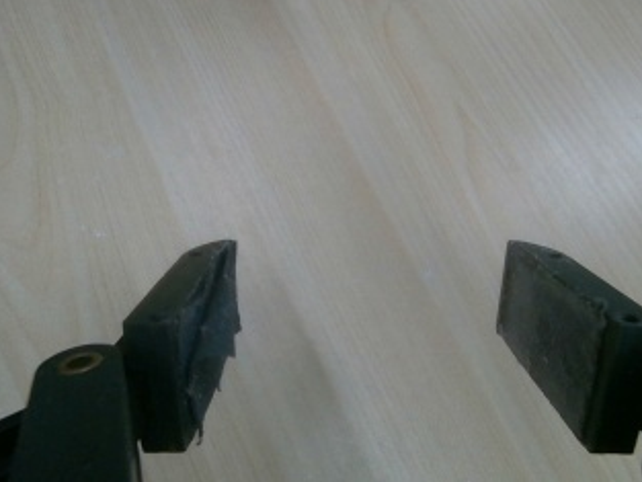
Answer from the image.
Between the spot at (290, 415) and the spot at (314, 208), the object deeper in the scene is the spot at (314, 208).
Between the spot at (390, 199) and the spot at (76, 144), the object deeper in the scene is the spot at (390, 199).
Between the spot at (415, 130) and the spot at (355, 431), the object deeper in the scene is the spot at (415, 130).
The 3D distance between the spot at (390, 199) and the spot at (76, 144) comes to 12.6 cm.
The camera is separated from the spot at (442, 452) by 16.5 cm.
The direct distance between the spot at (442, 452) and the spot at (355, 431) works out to 3.5 cm.
